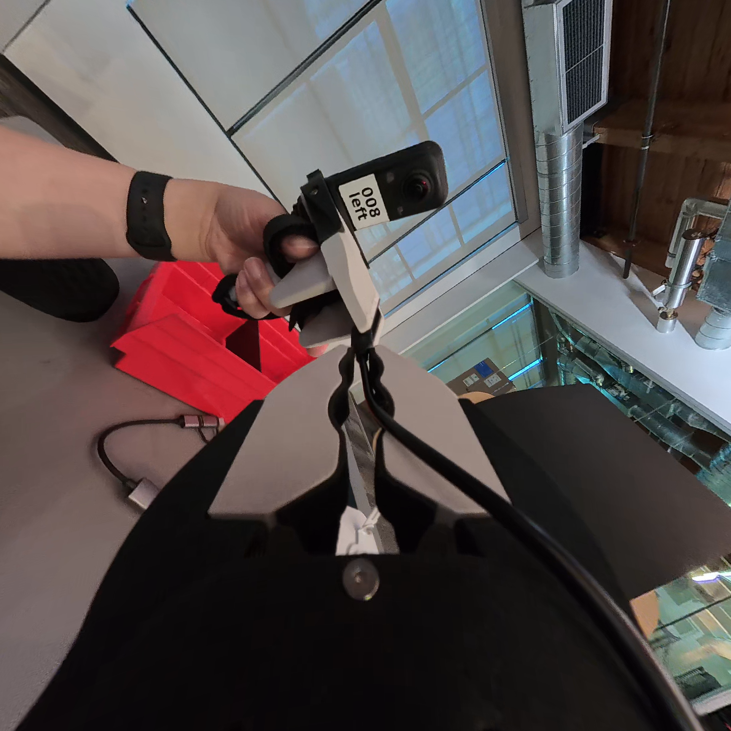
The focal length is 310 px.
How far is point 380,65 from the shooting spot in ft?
7.47

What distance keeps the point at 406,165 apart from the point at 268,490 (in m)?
0.23

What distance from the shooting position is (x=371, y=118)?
2468 mm

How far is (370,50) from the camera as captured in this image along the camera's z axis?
7.228 feet

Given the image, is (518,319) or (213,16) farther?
(518,319)

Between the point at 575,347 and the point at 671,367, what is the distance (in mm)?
1475

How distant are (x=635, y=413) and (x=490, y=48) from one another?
3992mm

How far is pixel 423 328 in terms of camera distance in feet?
11.99

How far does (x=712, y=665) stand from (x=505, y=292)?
5207 mm

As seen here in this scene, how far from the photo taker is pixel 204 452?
3.07 inches

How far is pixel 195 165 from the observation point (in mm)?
2256

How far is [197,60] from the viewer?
195.7 cm

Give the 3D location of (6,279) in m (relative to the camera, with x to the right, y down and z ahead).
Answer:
(-0.320, -0.077, 0.273)

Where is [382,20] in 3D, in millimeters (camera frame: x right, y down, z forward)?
(115, -2388, 2122)

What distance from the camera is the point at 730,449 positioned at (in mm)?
2770

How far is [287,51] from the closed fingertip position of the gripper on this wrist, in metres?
2.90

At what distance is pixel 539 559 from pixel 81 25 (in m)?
3.00

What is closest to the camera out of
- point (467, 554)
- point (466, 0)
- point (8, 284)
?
point (467, 554)

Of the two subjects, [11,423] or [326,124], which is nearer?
[11,423]

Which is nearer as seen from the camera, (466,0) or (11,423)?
(11,423)

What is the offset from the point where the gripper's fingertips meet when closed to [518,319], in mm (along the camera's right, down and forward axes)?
(2328, -690, 4510)

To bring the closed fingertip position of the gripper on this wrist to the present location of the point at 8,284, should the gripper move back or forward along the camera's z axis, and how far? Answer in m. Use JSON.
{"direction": "forward", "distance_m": 0.129}

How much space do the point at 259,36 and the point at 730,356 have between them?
12.775 feet

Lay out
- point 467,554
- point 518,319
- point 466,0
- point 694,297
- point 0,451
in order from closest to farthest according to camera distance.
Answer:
1. point 467,554
2. point 0,451
3. point 466,0
4. point 694,297
5. point 518,319

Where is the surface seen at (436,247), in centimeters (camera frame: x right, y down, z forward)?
(79.8, -131.7, 342.8)

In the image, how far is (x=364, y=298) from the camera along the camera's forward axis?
152 millimetres

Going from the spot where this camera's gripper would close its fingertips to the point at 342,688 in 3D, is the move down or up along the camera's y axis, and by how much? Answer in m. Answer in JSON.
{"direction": "down", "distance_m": 0.048}
